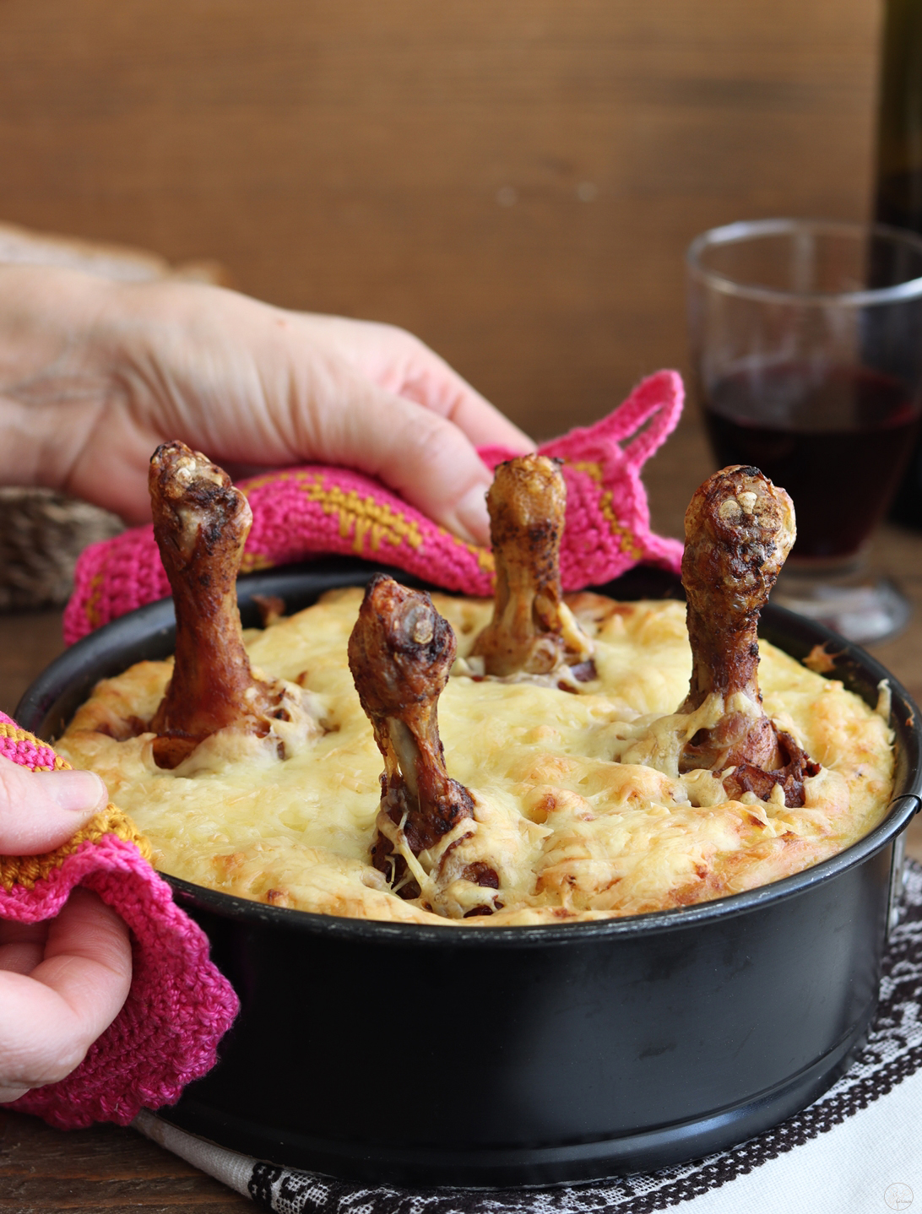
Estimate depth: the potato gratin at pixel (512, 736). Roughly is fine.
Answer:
50 cm
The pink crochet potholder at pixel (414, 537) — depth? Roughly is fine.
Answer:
59 cm
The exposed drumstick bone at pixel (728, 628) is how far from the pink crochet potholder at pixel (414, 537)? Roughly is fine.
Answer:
14 cm
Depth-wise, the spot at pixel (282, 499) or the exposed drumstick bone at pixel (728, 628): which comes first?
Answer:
the exposed drumstick bone at pixel (728, 628)
